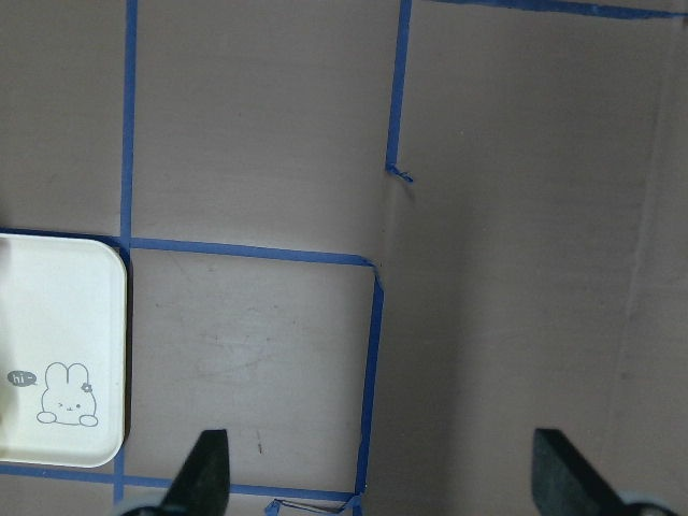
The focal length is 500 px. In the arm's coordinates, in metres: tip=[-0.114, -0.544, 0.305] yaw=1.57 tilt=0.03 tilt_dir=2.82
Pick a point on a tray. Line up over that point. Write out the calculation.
Tray: pixel (62, 285)
Going straight down, the gripper lands at: (359, 293)
Error right in the image: about -0.278 m
Error up in the image: about 0.013 m
Image right, in the arm's axes = (cos(yaw), sin(yaw)) = (cos(1.57), sin(1.57)) = (0.001, 1.000)
Image up, in the arm's axes = (-sin(yaw), cos(yaw)) = (-1.000, 0.001)
Move = error right * image right + error up * image up = -0.278 * (0.001, 1.000) + 0.013 * (-1.000, 0.001) = (-0.013, -0.278) m
Target = tip + move = (-0.114, -0.544) + (-0.013, -0.278) = (-0.127, -0.822) m
Length of the move = sqrt((-0.013)^2 + (-0.278)^2) = 0.278 m
Lined up already (within 0.02 m)? 0.278 >= 0.02, so no
